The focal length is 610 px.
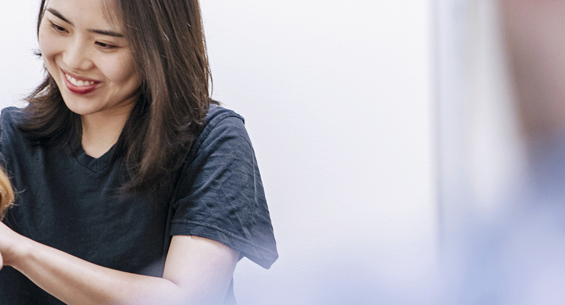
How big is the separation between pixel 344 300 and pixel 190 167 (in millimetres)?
206

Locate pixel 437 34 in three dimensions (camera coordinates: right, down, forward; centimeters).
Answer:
(16, -12, 65)

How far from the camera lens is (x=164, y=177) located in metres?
0.63

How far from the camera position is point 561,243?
0.63 m

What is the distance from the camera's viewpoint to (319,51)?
64 cm

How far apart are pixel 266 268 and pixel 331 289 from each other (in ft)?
0.22

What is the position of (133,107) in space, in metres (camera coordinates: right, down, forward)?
(-0.16, -0.05, 0.63)

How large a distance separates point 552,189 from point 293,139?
26 centimetres

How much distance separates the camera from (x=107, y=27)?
0.62 metres

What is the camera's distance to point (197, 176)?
0.63 meters

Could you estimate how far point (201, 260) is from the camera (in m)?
0.63

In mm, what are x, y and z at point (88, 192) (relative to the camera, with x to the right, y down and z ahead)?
(-204, 42, 627)

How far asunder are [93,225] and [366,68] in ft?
1.08

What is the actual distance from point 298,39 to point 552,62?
257mm

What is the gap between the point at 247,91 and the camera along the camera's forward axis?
2.08 feet

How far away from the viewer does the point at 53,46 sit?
62 centimetres

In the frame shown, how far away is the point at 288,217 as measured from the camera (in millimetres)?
635

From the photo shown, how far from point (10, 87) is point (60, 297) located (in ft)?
0.74
